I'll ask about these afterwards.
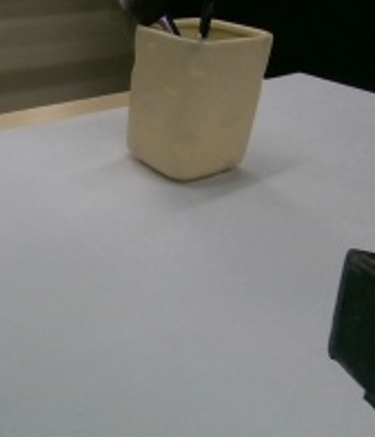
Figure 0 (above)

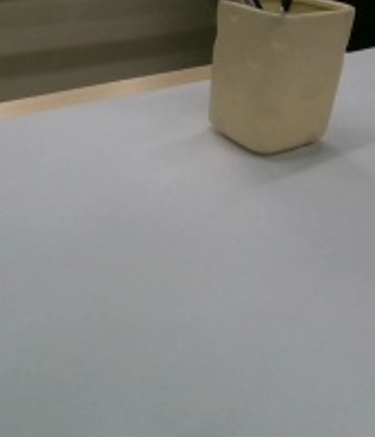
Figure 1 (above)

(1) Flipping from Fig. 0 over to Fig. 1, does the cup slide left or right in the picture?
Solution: Right
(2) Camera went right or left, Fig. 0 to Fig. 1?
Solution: Left
